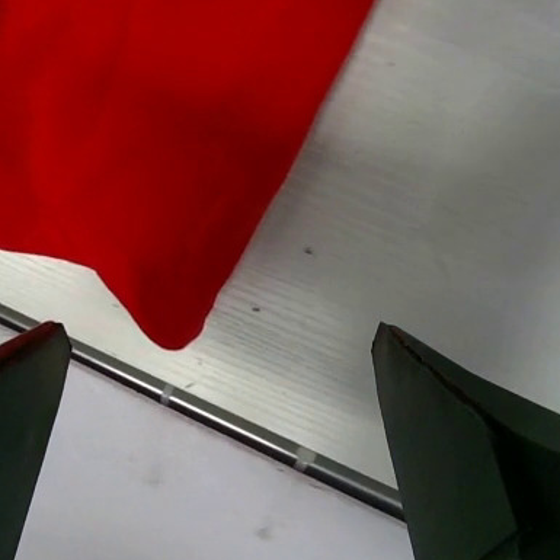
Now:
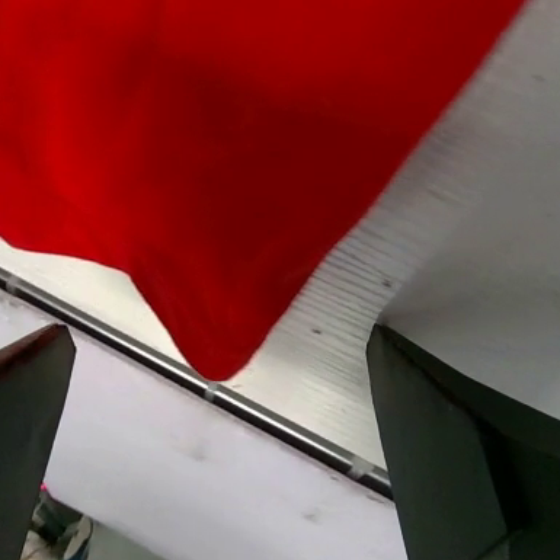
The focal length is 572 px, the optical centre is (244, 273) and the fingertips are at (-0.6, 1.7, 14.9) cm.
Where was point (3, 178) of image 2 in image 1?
out of view
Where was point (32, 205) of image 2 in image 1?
[14, 206]
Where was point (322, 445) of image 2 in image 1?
[268, 440]
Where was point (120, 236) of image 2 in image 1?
[87, 229]
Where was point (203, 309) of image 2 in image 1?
[159, 285]
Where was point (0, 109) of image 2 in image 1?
out of view
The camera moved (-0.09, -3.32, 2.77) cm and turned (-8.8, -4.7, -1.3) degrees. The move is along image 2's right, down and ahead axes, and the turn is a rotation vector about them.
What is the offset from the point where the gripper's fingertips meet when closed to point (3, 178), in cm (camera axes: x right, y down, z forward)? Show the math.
Same point in image 1: out of view, so can't triangulate
Estimated depth ≈ 14.7 cm
Right of the camera = (x − centre x) × depth / focal length = (3 − 244) × 14.7 / 572 = -6.2 cm
Down from the camera = (y − centre y) × depth / focal length = (178 − 273) × 14.7 / 572 = -2.4 cm
From the fingertips = (right, down, depth) − fingertips = (-6.2, -2.4, 14.7) − (-0.6, 1.7, 14.9) = (-5.6, -4.1, -0.2) cm
Would the fingertips close on that exact spot? no
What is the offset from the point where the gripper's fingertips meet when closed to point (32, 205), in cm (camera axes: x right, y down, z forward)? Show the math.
Same point in image 1: (14, 206)
Lens distortion: small
Without the rotation = (14, 206) rotated by (8.8, 4.7, 1.3) degrees = (63, 113)
Parallax in y = 113 − 205 = -92 px
Pixels from centre = 113 − 273 = -160 px
Depth = (focal length × move down − pixels from centre × move ahead) / parallax = (572 × (-3.32) − (-160) × 2.77) / (-92) = (-1899.04 − (-443.2)) / (-92) = -1455.84 / (-92) = 15.8 cm
Right of the camera = (x − centre x) × depth / focal length = (32 − 244) × 15.8 / 572 = -5.9 cm
Down from the camera = (y − centre y) × depth / focal length = (205 − 273) × 15.8 / 572 = -1.9 cm
From the fingertips = (right, down, depth) − fingertips = (-5.9, -1.9, 15.8) − (-0.6, 1.7, 14.9) = (-5.3, -3.6, 0.9) cm
Would the fingertips close on that exact spot? no
